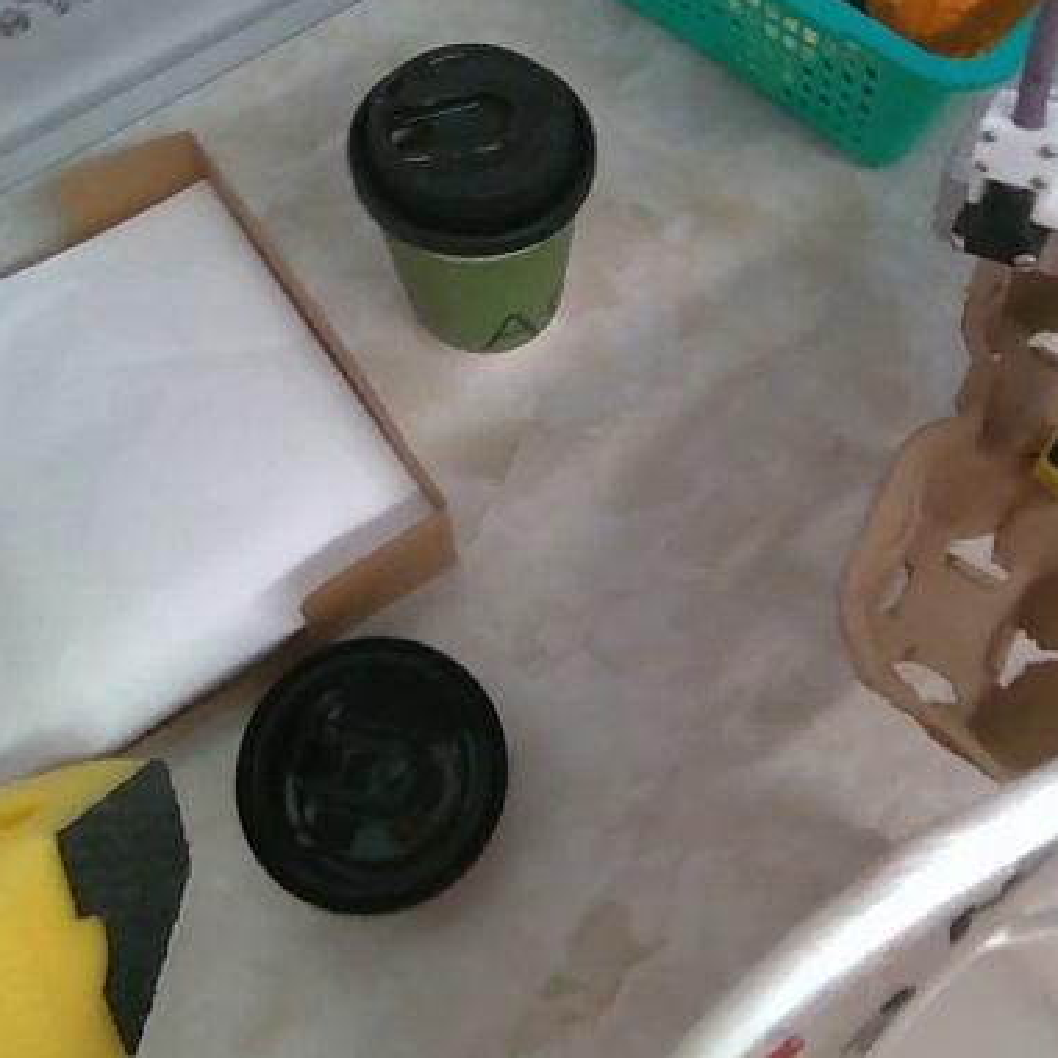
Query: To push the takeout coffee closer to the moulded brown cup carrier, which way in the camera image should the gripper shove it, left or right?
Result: right
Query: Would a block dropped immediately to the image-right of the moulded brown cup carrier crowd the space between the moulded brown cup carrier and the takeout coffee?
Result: no
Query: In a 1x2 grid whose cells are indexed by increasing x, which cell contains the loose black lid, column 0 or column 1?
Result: column 0
